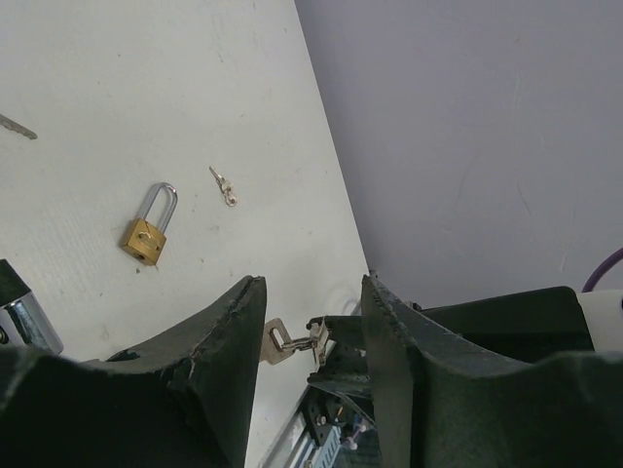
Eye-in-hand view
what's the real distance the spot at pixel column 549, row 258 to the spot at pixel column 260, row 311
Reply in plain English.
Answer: The real-world distance between the spot at pixel column 549, row 258 and the spot at pixel column 260, row 311 is approximately 27.9 inches.
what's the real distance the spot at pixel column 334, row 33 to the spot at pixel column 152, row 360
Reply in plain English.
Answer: The real-world distance between the spot at pixel column 334, row 33 and the spot at pixel column 152, row 360 is approximately 29.3 inches.
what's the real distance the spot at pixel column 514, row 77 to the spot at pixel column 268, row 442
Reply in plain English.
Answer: The real-world distance between the spot at pixel column 514, row 77 and the spot at pixel column 268, row 442 is approximately 25.5 inches.
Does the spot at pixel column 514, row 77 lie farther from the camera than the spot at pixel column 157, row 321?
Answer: Yes
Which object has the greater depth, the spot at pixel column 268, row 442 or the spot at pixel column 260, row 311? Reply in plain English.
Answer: Of the spot at pixel column 268, row 442 and the spot at pixel column 260, row 311, the camera is farther from the spot at pixel column 268, row 442.
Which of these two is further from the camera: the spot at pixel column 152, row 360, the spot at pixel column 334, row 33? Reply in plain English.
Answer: Of the spot at pixel column 152, row 360 and the spot at pixel column 334, row 33, the more distant from the viewpoint is the spot at pixel column 334, row 33.
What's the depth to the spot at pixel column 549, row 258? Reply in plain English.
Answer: The spot at pixel column 549, row 258 has a depth from the camera of 26.9 inches.
